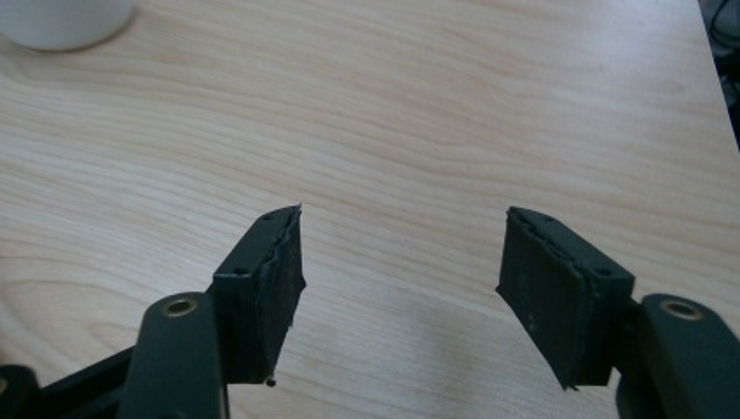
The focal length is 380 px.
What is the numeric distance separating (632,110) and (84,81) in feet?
0.964

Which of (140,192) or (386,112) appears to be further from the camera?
(386,112)

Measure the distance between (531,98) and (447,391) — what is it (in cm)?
15.9

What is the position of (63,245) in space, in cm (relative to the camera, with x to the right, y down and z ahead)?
(-11.7, 1.4, 14.4)

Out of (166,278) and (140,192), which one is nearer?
(166,278)

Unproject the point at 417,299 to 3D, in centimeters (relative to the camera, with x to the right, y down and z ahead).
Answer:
(1.8, 3.3, 13.8)

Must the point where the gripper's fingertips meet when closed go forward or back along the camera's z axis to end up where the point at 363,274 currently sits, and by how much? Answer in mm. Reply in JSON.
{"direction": "forward", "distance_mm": 30}

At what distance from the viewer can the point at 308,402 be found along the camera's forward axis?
4.62 inches

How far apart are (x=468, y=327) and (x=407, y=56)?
15.9 cm

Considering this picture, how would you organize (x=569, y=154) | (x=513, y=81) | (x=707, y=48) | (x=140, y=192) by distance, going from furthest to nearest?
(x=707, y=48)
(x=513, y=81)
(x=569, y=154)
(x=140, y=192)

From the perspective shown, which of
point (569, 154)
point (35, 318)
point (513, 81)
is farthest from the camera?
point (513, 81)

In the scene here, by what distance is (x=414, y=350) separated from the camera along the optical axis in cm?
12.8

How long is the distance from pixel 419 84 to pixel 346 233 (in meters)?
0.103

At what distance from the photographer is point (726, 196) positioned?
0.565ft

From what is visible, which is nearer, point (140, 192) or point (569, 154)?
point (140, 192)

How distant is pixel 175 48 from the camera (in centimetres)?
21.9

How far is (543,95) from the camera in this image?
0.209m

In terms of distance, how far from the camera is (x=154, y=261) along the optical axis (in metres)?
0.142

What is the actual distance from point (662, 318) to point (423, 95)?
0.164 meters

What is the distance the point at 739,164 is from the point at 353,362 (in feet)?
0.681

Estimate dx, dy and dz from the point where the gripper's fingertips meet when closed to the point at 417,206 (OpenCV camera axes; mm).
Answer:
(12, -7, 49)

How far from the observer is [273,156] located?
0.174m

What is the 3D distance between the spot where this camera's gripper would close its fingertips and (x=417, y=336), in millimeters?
42

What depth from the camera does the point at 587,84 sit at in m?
0.216

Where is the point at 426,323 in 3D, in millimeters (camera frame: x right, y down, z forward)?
(20, 40, 133)

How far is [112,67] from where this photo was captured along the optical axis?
20.6cm

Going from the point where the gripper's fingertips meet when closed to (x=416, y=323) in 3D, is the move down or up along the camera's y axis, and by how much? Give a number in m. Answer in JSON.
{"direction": "down", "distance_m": 0.034}
